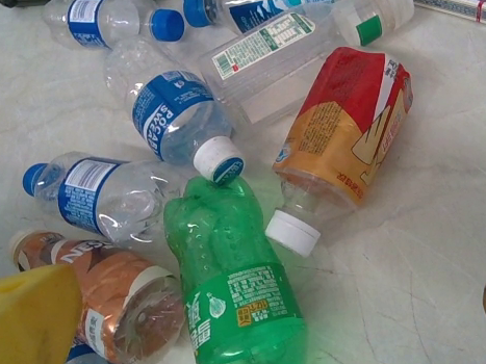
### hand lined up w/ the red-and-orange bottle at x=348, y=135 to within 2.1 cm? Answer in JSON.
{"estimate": false}

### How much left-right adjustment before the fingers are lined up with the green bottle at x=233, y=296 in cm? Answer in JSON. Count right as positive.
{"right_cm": -2.3}

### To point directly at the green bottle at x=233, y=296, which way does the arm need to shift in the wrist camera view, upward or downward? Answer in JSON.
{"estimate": "down"}

